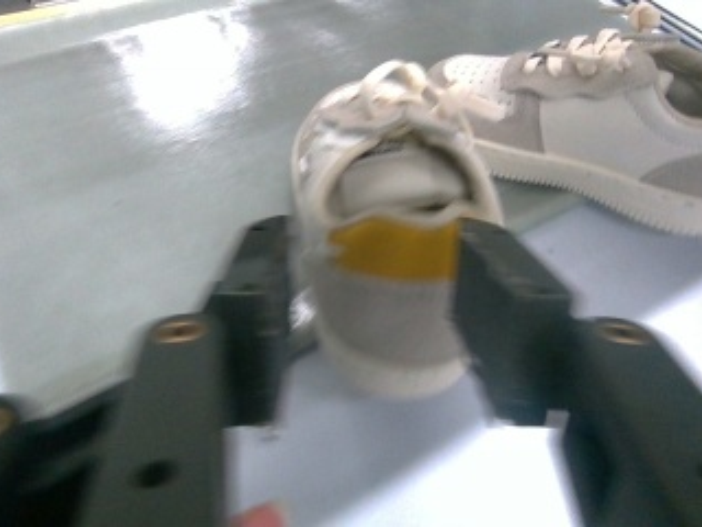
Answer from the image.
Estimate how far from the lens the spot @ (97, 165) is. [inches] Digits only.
9.2
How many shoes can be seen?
There are two shoes in view.
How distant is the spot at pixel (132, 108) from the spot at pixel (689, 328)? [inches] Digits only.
11.6
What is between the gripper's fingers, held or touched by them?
The heel of a pale shoe
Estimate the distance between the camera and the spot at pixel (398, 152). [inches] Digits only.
5.6
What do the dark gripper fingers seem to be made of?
Hard black plastic
